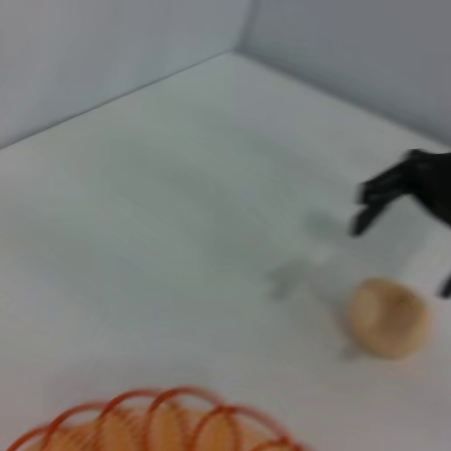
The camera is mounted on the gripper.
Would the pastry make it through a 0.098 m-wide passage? yes
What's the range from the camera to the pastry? About 0.471 m.
